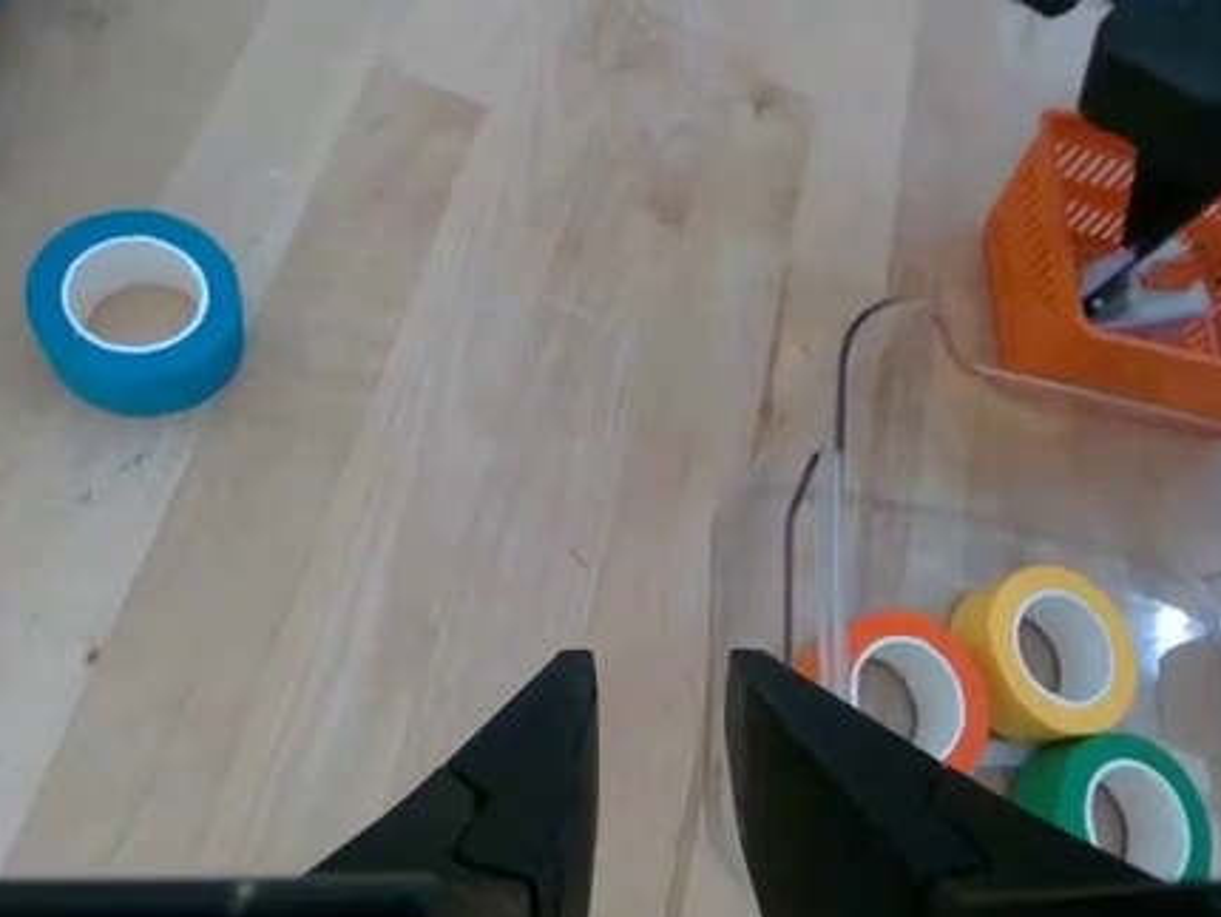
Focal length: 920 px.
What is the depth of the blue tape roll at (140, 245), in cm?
30.1
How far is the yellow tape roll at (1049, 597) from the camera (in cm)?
30.8
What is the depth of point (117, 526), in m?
0.28
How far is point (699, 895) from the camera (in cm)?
29.2
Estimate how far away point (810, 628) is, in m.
0.34
